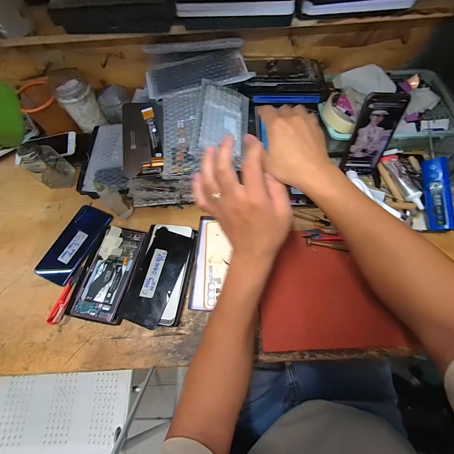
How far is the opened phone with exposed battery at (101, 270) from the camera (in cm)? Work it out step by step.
Edge pixels: (120, 227), (92, 321)
True size across the line of sight ≈ 17.9 cm
Apparent size = √((120 − 92)² + (321 − 227)²) = 98 px
Focal length ≈ 220 px
Distance from the camera = focal length × true size / apparent size = 220 × 17.9 / 98 = 40.2 cm
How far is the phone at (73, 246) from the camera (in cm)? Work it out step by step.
Edge pixels: (100, 209), (47, 280)
True size across the line of sight ≈ 17.5 cm
Apparent size = √((100 − 47)² + (280 − 209)²) = 89 px
Distance from the camera = focal length × true size / apparent size = 220 × 17.5 / 89 = 43.3 cm
